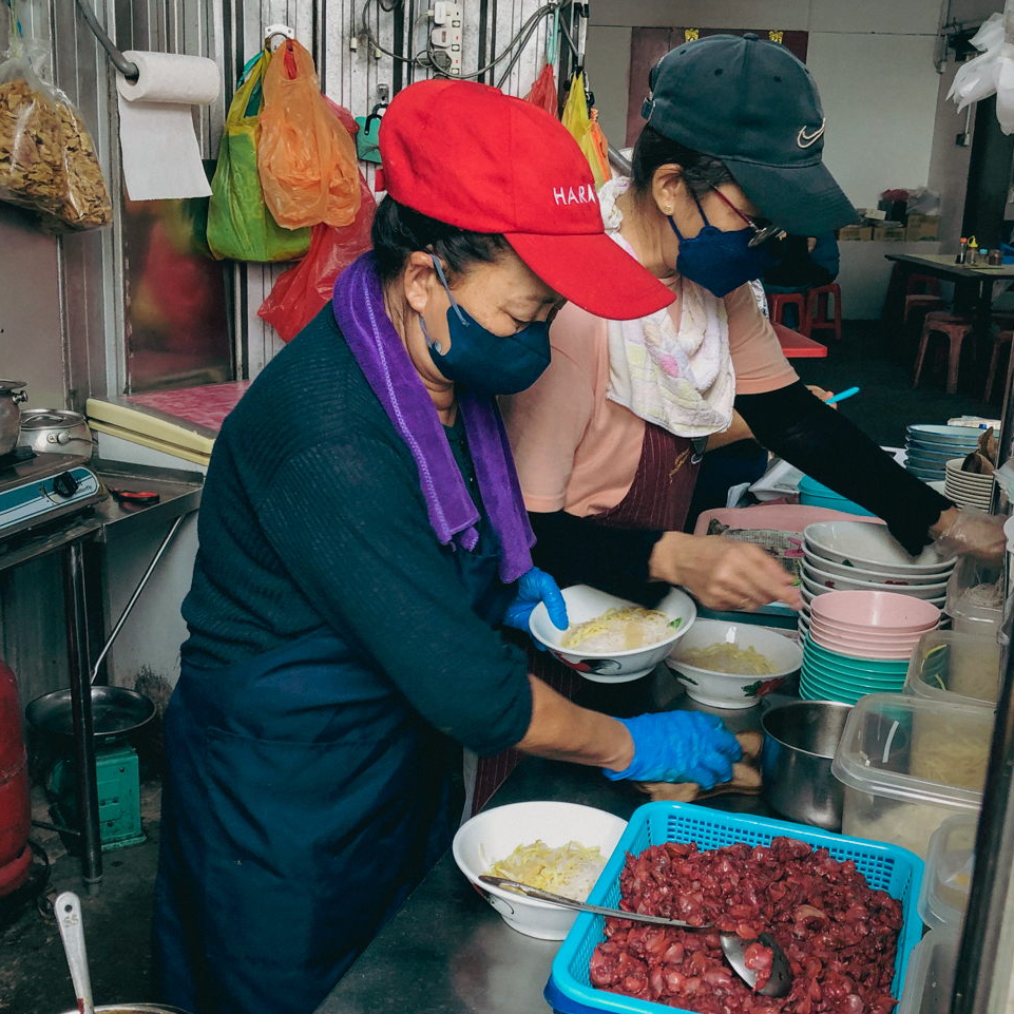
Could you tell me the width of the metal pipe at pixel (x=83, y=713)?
Around 0.1 feet.
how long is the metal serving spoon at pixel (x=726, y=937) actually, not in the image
Around 0.9 feet.
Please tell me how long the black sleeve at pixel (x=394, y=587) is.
Around 1.2 feet.
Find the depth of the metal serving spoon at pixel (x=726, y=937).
Around 4.7 feet.
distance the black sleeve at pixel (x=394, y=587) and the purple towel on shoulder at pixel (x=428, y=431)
Around 0.6 feet.
